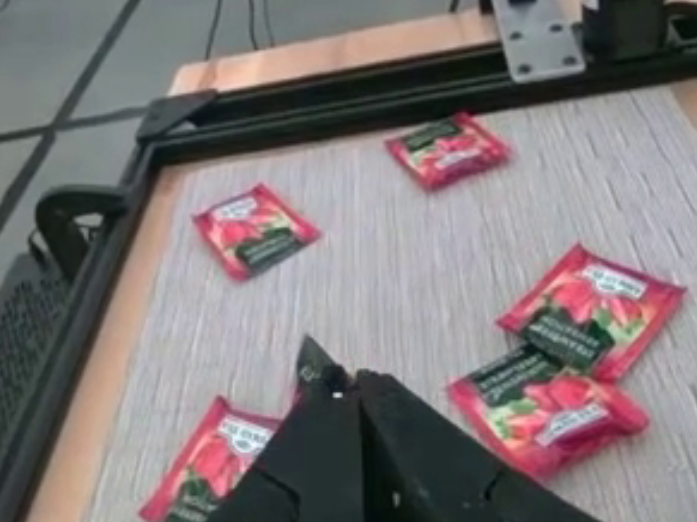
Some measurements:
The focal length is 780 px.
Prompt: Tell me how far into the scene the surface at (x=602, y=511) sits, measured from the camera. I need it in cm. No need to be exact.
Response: 33

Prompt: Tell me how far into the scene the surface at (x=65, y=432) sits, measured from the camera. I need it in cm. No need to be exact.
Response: 42

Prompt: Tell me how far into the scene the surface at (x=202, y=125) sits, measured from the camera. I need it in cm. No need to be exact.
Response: 63

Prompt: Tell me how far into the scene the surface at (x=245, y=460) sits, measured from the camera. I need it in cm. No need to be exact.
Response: 38

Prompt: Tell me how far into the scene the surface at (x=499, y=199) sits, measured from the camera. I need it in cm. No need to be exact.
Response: 50

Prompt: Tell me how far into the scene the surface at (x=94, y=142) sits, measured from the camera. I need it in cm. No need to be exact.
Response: 248

